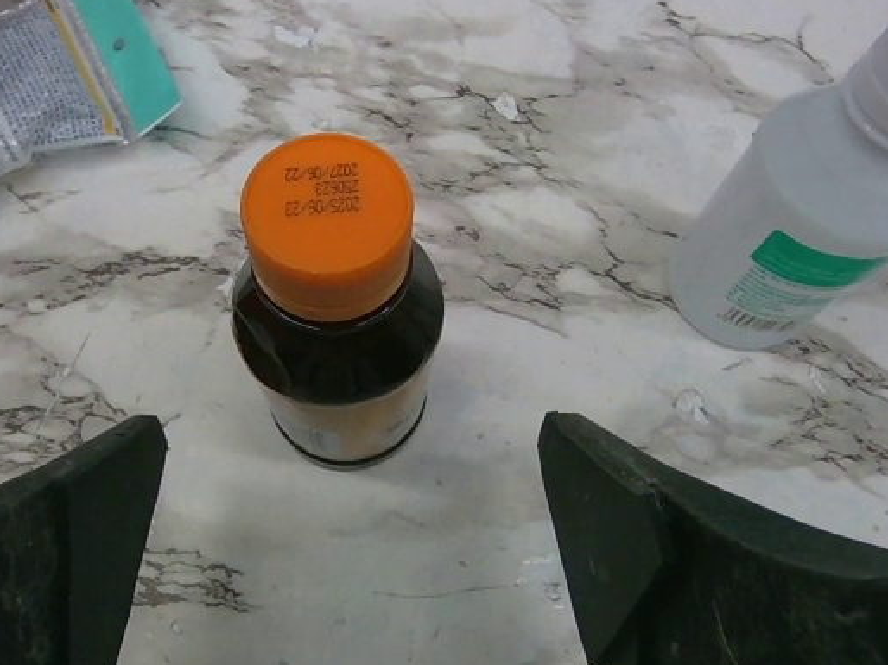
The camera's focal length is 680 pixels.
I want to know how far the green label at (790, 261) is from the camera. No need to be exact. 17 cm
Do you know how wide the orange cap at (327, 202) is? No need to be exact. 3 cm
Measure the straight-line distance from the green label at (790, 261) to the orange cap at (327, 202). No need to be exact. 12 cm
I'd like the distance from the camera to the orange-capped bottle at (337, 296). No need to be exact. 11 cm
